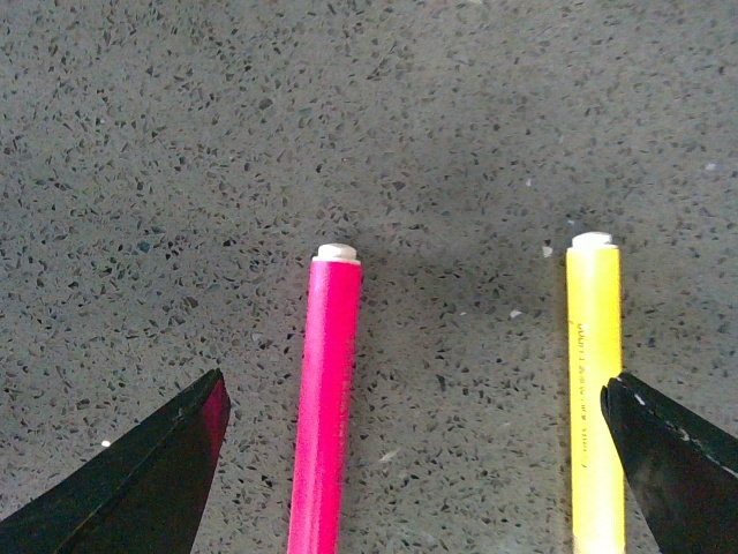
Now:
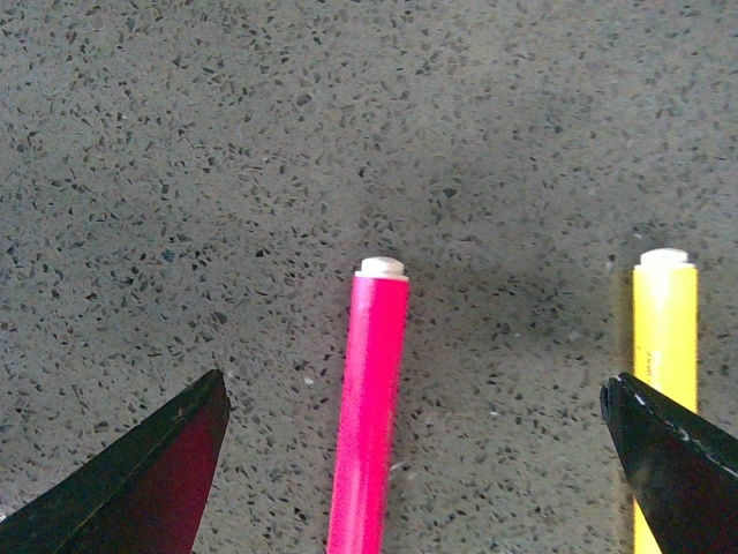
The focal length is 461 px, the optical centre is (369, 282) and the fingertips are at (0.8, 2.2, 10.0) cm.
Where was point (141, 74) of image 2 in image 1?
[117, 82]
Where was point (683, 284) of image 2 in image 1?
[606, 263]
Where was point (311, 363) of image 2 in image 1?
[275, 342]
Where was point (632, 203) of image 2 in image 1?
[565, 193]
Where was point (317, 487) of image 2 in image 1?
[282, 456]
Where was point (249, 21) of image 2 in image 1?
[215, 34]
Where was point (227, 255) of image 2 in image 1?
[197, 245]
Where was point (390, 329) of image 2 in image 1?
[345, 309]
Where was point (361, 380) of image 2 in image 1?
[319, 357]
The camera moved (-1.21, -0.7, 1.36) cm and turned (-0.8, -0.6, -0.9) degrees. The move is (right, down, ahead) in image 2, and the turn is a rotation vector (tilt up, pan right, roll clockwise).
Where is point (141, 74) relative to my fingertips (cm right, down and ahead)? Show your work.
In image 1: (117, 82)
Lens distortion: small
With the camera's turn undone = (117, 82) rotated by (0.8, 0.6, 0.9) degrees = (125, 72)
Shift in x = 125 - 141 = -16 px
Pixels from centre = 125 - 369 = -244 px
Depth = (focal length * move right - pixels from centre * move ahead) / shift = (461 * (-1.21) - (-244) * 1.36) / (-16) = (-557.81 - (-331.84)) / (-16) = -225.97 / (-16) = 14.1 cm
Right of the camera = (x - centre x) * depth / focal length = (141 - 369) * 14.1 / 461 = -7.0 cm
Down from the camera = (y - centre y) * depth / focal length = (74 - 282) * 14.1 / 461 = -6.4 cm
From the fingertips = (right, down, depth) - fingertips = (-7.0, -6.4, 14.1) - (0.8, 2.2, 10.0) = (-7.8, -8.6, 4.1) cm
Between the fingers? no
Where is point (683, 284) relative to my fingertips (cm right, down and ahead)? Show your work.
In image 1: (606, 263)
Lens distortion: small
With the camera's turn undone = (606, 263) rotated by (0.8, 0.6, 0.9) degrees = (613, 260)
Shift in x = 613 - 683 = -70 px
Pixels from centre = 613 - 369 = 244 px
Depth = (focal length * move right - pixels from centre * move ahead) / shift = (461 * (-1.21) - 244 * 1.36) / (-70) = (-557.81 - 331.84) / (-70) = -889.65 / (-70) = 12.7 cm
Right of the camera = (x - centre x) * depth / focal length = (683 - 369) * 12.7 / 461 = 8.7 cm
Down from the camera = (y - centre y) * depth / focal length = (284 - 282) * 12.7 / 461 = 0.1 cm
From the fingertips = (right, down, depth) - fingertips = (8.7, 0.1, 12.7) - (0.8, 2.2, 10.0) = (7.9, -2.1, 2.7) cm
Between the fingers? no
